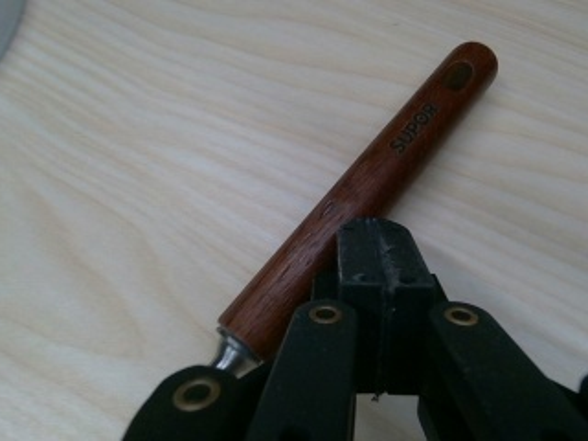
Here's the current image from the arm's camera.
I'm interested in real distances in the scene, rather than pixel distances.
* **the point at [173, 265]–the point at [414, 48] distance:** 4.7 inches
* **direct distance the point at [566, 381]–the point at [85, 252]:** 5.7 inches
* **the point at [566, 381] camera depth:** 4.0 inches
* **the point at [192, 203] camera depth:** 5.2 inches
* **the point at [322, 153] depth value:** 5.4 inches
